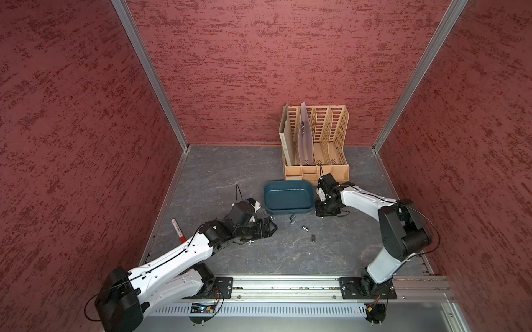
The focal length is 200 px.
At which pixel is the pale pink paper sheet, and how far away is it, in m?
(305, 150), 1.201 m
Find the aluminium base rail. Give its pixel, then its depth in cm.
(252, 290), 75.9 cm
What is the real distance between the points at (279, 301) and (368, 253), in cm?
41.4
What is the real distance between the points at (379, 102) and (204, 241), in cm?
103.6
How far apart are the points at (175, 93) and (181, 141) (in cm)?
31.6
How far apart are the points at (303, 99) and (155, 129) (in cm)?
74.0
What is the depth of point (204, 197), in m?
1.009
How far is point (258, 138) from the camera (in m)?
1.226
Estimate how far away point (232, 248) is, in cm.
85.1
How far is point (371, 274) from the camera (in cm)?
64.4
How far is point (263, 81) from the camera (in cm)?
94.3
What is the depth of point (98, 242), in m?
0.647
